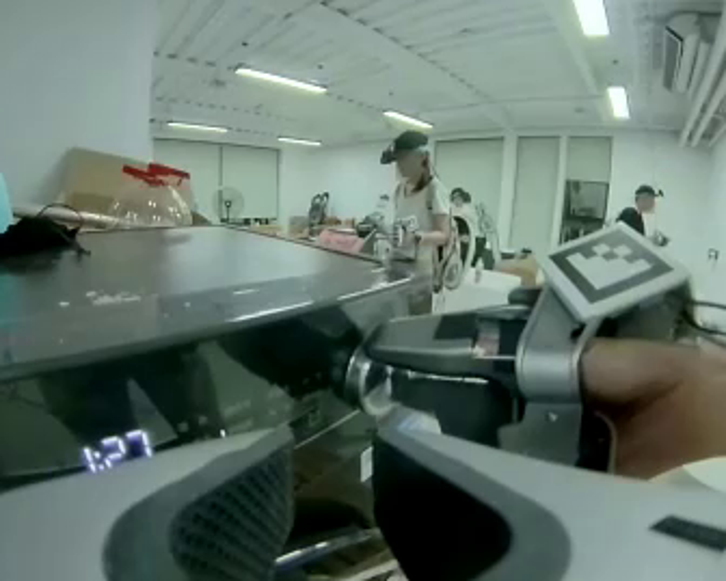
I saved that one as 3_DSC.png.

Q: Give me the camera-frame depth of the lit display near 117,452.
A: 12.0 centimetres
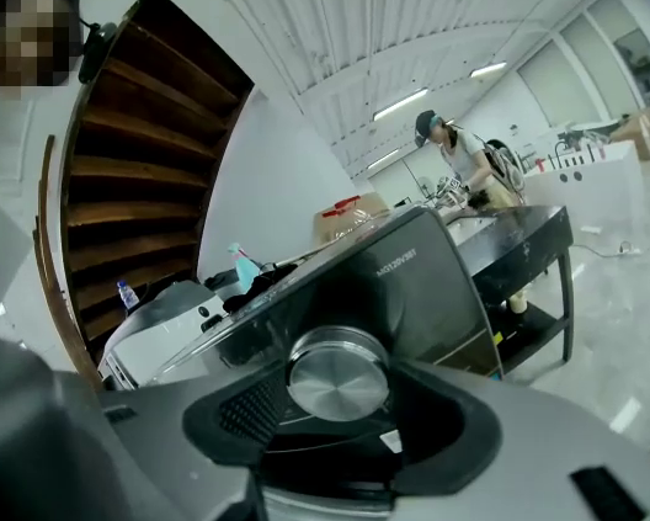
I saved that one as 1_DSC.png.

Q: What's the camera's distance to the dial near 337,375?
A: 9.0 centimetres
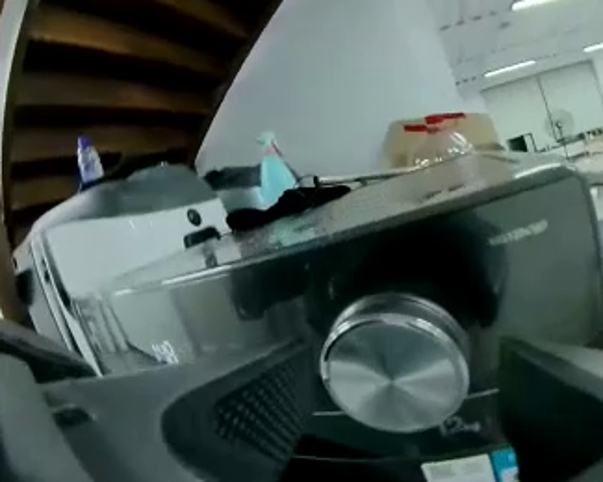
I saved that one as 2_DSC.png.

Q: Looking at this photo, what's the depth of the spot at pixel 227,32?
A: 139.8 centimetres
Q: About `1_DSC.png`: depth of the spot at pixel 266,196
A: 154.8 centimetres
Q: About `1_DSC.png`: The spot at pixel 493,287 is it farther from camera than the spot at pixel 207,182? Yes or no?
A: no
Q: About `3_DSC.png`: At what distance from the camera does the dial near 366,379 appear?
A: 22.1 centimetres
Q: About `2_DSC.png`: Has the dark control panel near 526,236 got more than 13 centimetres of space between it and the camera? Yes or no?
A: no
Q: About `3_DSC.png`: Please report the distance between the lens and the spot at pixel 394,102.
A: 456.9 centimetres
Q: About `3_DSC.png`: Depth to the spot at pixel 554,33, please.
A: 222.9 centimetres
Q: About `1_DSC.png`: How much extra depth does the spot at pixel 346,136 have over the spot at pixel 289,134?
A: 199.8 centimetres
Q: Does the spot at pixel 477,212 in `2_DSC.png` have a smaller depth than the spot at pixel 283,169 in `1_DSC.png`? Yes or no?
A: yes
